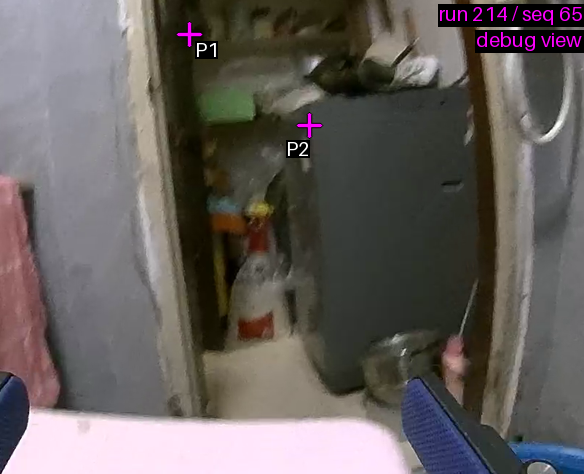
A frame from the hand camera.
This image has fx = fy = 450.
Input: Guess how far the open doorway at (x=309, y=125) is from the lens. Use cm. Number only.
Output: 114.2
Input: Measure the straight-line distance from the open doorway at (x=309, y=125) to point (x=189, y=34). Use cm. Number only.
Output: 109.5
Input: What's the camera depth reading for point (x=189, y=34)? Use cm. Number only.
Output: 187.7
